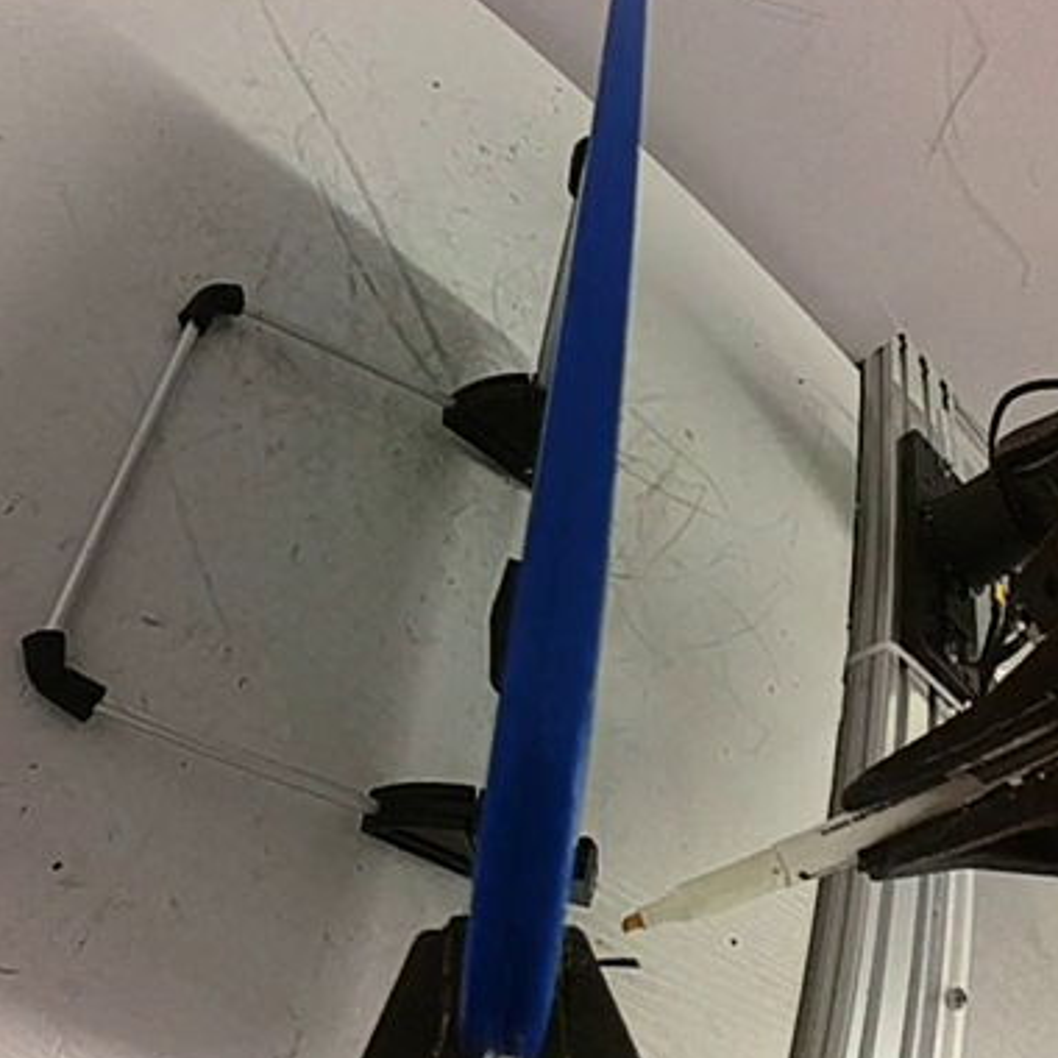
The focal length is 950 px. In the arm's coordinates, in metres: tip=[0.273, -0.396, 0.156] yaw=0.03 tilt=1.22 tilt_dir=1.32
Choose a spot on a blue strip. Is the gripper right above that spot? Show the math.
Blue strip: at (541, 725)
Spot straight below the gripper: (130, 1019)
Gap right in the image ≈ -0.028 m (measured in the arm's xy plane; from this camera angle, the point appears right of the landing spot)
Gap up in the image ≈ 0.007 m
Image right, in the arm's axes = (cos(yaw), sin(yaw)) = (cos(0.03), sin(0.03)) = (1.000, 0.030)
Image up, in the arm's axes = (-sin(yaw), cos(yaw)) = (-0.030, 1.000)
Move = gap right × image right + gap up × image up = -0.028 × (1.000, 0.030) + 0.007 × (-0.030, 1.000) = (-0.028, 0.006) m
Target = tip + move = (0.273, -0.396) + (-0.028, 0.006) = (0.245, -0.390) m
Length of the move = √((-0.028)² + 0.006²) = 0.029 m
Lined up (within 0.02 m)? 0.029 ≥ 0.02, so no
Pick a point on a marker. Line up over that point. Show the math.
Marker: at (831, 845)
Spot straight below the gripper: (130, 1019)
Gap right in the image ≈ 0.093 m
Gap up in the image ≈ 0.032 m
Image right, in the arm's axes = (cos(yaw), sin(yaw)) = (cos(0.03), sin(0.03)) = (1.000, 0.030)
Image up, in the arm's axes = (-sin(yaw), cos(yaw)) = (-0.030, 1.000)
Move = gap right × image right + gap up × image up = 0.093 × (1.000, 0.030) + 0.032 × (-0.030, 1.000) = (0.092, 0.035) m
Target = tip + move = (0.273, -0.396) + (0.092, 0.035) = (0.365, -0.361) m
Length of the move = √(0.092² + 0.035²) = 0.098 m
Lined up before moving (within 0.02 m)? 0.098 ≥ 0.02, so no
